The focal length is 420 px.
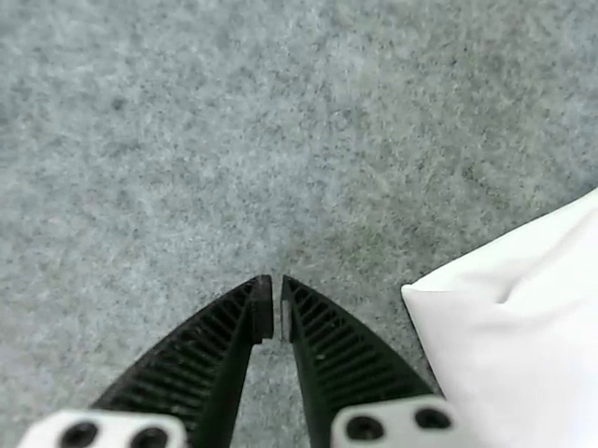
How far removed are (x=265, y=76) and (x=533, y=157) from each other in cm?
9.6

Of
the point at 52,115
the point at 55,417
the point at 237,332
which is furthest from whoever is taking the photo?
the point at 52,115

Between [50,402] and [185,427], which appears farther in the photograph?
[50,402]

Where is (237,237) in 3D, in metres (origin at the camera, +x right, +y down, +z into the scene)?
(-0.016, 0.006, 0.140)

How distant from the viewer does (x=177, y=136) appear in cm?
13.6

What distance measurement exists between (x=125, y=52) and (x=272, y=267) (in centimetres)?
8.2

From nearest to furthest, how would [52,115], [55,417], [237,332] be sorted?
1. [55,417]
2. [237,332]
3. [52,115]

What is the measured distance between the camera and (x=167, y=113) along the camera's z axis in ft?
0.444

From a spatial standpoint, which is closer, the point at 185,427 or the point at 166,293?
the point at 185,427

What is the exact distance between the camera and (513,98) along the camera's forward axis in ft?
0.481

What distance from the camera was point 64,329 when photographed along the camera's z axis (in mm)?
137

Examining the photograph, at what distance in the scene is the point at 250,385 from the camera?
143mm

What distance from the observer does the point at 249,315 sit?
116 mm

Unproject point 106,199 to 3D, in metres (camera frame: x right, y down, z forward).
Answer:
(-0.057, -0.006, 0.135)

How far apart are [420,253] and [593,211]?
0.200 feet

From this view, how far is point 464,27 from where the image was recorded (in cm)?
14.4

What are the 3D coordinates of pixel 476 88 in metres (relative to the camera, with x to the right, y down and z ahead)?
(0.064, -0.044, 0.145)

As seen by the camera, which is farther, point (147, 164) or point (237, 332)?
point (147, 164)

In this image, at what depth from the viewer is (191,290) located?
139mm

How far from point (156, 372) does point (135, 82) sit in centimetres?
9.0

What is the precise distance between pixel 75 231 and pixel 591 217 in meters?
0.171

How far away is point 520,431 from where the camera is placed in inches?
5.63

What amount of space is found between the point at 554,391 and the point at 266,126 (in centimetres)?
13.1
